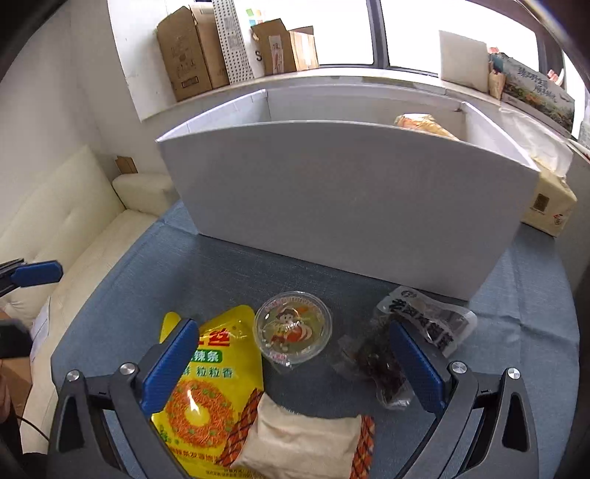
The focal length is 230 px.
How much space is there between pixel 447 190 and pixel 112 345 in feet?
0.97

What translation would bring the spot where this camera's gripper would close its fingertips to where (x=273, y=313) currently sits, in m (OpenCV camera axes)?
(-0.012, -0.001, 0.007)

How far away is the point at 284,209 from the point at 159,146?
0.435 feet

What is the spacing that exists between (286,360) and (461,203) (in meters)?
0.13

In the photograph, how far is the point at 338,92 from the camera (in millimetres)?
238

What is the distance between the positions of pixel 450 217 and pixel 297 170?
94 millimetres

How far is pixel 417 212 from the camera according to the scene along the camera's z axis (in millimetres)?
112

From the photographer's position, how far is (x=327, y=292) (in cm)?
17.3

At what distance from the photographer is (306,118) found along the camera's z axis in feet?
0.94

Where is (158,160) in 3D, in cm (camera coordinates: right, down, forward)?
(-50.7, -36.4, 71.1)

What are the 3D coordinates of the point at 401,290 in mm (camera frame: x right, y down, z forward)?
(86, 28, 160)

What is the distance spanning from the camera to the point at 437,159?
85 millimetres

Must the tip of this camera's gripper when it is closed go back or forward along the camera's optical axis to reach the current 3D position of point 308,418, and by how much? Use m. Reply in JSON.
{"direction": "back", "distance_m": 0.025}

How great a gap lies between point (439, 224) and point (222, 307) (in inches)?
6.61

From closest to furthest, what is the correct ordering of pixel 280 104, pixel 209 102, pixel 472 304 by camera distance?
1. pixel 472 304
2. pixel 280 104
3. pixel 209 102

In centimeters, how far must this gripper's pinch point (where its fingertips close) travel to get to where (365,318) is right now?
5.8

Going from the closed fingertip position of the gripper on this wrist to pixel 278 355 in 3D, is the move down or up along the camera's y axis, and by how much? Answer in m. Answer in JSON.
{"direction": "down", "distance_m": 0.019}

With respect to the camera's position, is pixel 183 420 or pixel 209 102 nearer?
pixel 183 420

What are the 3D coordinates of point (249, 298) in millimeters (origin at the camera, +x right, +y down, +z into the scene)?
(-33, 35, 180)

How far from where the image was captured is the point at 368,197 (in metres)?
0.12

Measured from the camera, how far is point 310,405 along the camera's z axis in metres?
0.12

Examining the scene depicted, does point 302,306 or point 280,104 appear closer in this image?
point 302,306

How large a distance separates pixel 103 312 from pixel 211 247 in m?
0.16

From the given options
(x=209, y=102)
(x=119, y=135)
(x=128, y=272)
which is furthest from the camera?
(x=119, y=135)

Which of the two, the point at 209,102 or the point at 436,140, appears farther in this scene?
the point at 209,102

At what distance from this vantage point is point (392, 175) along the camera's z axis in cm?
10.4

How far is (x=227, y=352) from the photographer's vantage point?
13.1 centimetres
